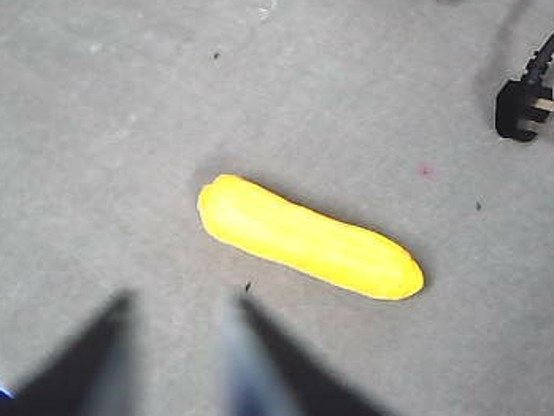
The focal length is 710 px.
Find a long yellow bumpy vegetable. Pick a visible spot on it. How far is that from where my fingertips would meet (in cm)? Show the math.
Where the fingertips would meet: pixel (182, 305), depth: about 13.4 cm
Long yellow bumpy vegetable: pixel (245, 216), depth: about 40.8 cm
Forward = object depth - fingertip depth = 40.8 - 13.4 = 27.4 cm
Right of the fingertips: about 3.6 cm
Down from the fingertips: about 0.2 cm
Distance = sqrt(forward^2 + right^2 + down^2) = sqrt(27.4^2 + 3.6^2 + 0.2^2) = 27.6 cm
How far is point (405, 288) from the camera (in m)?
0.40
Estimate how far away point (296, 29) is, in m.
0.49
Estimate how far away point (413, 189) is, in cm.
44.1
